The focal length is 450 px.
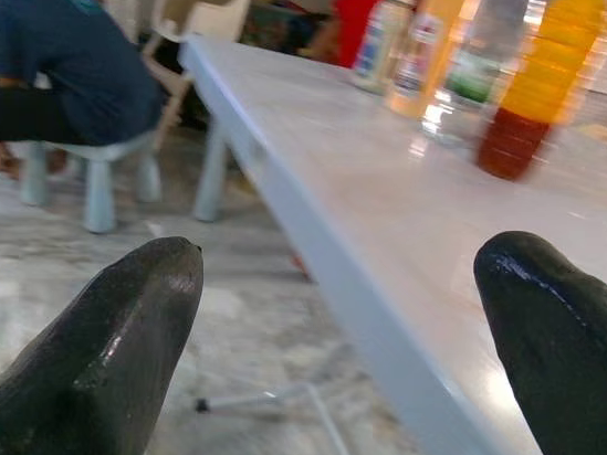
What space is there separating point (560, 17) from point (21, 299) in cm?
121.1

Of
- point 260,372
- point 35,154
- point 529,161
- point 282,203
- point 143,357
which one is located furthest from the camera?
point 35,154

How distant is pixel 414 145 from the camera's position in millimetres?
452

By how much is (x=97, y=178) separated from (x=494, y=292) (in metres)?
1.388

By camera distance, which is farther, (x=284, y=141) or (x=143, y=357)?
(x=284, y=141)

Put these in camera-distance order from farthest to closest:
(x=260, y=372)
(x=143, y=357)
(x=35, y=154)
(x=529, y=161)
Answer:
1. (x=35, y=154)
2. (x=260, y=372)
3. (x=529, y=161)
4. (x=143, y=357)

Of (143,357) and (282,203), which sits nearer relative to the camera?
(143,357)

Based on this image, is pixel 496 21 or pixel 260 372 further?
pixel 260 372

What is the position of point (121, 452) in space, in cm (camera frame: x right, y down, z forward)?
(-2.7, 3.4, 6.6)

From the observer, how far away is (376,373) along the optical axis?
0.215m

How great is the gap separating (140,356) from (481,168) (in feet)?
1.443

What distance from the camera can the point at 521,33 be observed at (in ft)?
1.451

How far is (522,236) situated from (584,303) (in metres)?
0.025

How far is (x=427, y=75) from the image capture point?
53.0 cm

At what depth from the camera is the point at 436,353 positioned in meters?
0.187

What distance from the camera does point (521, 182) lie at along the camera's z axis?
1.447 feet

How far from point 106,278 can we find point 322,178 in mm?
254

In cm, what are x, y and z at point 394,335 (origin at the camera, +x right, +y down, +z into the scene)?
(4.2, 5.0, 20.7)

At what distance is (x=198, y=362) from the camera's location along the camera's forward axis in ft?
3.487

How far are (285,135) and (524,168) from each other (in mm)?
236

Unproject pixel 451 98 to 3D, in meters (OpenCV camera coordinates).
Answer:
(0.161, -0.140, 0.488)

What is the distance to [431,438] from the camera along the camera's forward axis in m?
0.179

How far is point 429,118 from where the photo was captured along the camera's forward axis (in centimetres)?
54.8
